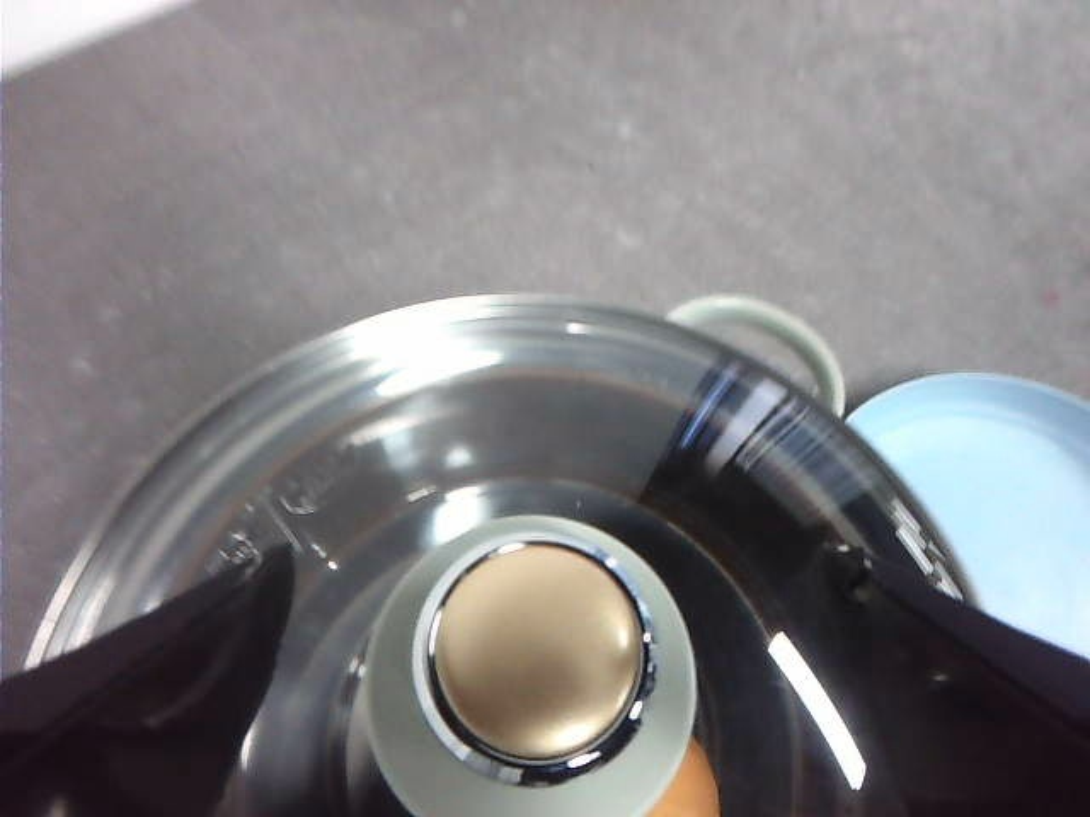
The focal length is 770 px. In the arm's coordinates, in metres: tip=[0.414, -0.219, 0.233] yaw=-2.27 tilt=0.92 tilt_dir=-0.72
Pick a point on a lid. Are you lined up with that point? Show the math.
Lid: at (585, 540)
Spot straight below the gripper: (555, 609)
Error right in the picture ≈ 0.007 m
Error up in the picture ≈ 0.015 m
Picture right, in the arm's axes = (cos(yaw), sin(yaw)) = (cos(-2.27), sin(-2.27)) = (-0.644, -0.765)
Picture up, in the arm's axes = (-sin(yaw), cos(yaw)) = (0.765, -0.644)
Move = error right * picture right + error up * picture up = 0.007 * (-0.644, -0.765) + 0.015 * (0.765, -0.644) = (0.007, -0.015) m
New position = tip + move = (0.414, -0.219) + (0.007, -0.015) = (0.421, -0.234) m
Length of the move = sqrt(0.007^2 + (-0.015)^2) = 0.017 m
Lined up (within 0.02 m)? 0.017 < 0.02, so yes
